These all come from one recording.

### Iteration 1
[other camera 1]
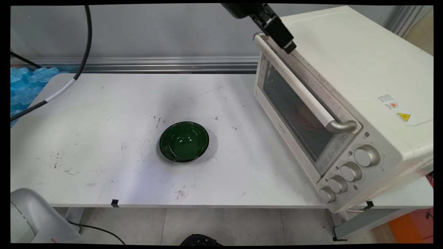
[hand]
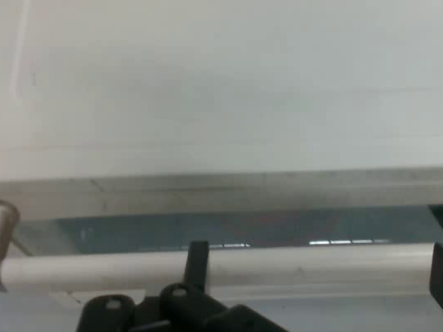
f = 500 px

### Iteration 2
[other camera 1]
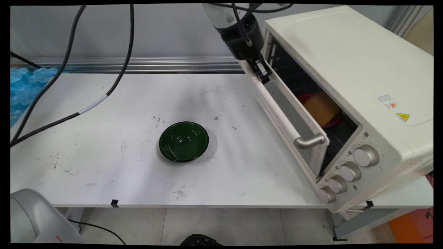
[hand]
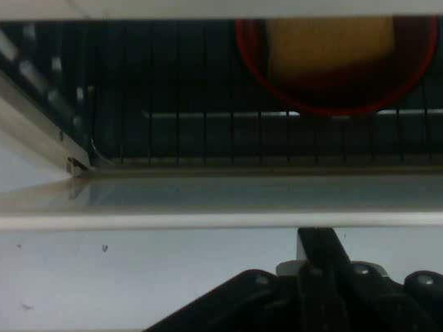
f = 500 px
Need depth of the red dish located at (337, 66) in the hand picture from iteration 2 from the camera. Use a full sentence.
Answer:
The depth of the red dish located at (337, 66) in the hand picture from iteration 2 is 390mm.
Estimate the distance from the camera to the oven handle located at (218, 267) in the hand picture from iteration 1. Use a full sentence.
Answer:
The range from the camera to the oven handle located at (218, 267) in the hand picture from iteration 1 is 263mm.
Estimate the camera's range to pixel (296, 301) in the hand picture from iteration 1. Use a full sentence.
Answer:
From the lens, pixel (296, 301) in the hand picture from iteration 1 is about 552mm away.
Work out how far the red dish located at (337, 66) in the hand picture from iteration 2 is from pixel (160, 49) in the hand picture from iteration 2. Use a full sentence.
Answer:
A straight line from the red dish located at (337, 66) in the hand picture from iteration 2 to pixel (160, 49) in the hand picture from iteration 2 would be 154mm long.
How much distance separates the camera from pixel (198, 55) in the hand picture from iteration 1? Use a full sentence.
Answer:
Pixel (198, 55) in the hand picture from iteration 1 lies at roughly 322mm from the camera.
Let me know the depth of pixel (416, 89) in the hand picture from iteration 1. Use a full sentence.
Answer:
The distance between the lens and pixel (416, 89) in the hand picture from iteration 1 is 306mm.
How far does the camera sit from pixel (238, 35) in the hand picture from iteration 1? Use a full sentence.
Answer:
Looking through the camera, pixel (238, 35) in the hand picture from iteration 1 is about 328mm away.
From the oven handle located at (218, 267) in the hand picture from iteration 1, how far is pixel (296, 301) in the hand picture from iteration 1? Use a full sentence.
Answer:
A string stretched from the oven handle located at (218, 267) in the hand picture from iteration 1 to pixel (296, 301) in the hand picture from iteration 1 would measure 316mm.
